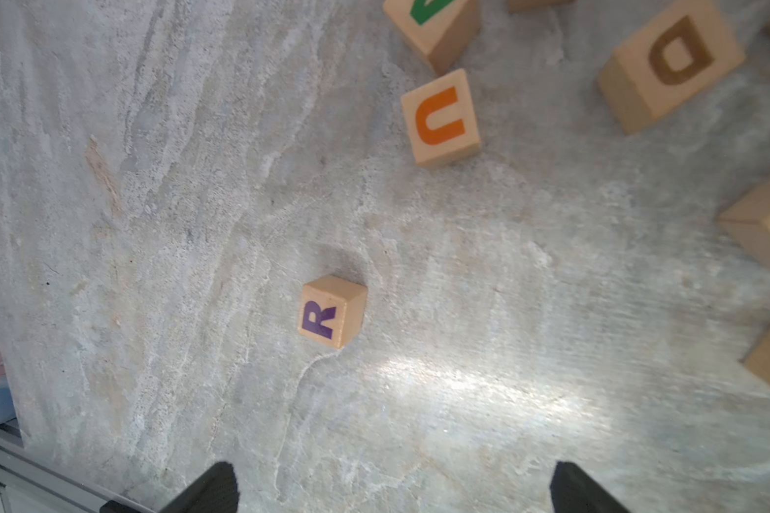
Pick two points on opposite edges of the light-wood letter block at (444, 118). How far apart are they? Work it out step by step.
True size ≈ 3.0 cm
Edge pixels: (406, 127), (473, 112)
Size in pixels = √((473 - 406)² + (127 - 112)²) = 69 px
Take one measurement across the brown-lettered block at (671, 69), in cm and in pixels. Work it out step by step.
True size ≈ 2.9 cm
Edge pixels: (643, 27), (690, 98)
Size in pixels = √((690 - 643)² + (98 - 27)²) = 85 px
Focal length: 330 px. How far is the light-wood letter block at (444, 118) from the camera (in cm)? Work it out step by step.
Distance from the camera = focal length × true size / size in pixels = 330 × 3.0 / 69 = 14.3 cm
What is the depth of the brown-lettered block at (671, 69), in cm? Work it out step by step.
Distance from the camera = focal length × true size / size in pixels = 330 × 2.9 / 85 = 11.3 cm
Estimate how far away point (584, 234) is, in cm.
16.6
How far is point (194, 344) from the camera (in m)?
0.265
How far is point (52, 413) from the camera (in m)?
0.353
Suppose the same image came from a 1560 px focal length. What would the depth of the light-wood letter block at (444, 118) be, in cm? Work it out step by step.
Distance from the camera = focal length × true size / size in pixels = 1560 × 3.0 / 69 = 67.8 cm
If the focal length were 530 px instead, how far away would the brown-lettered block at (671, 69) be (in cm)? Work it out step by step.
Distance from the camera = focal length × true size / size in pixels = 530 × 2.9 / 85 = 18.1 cm
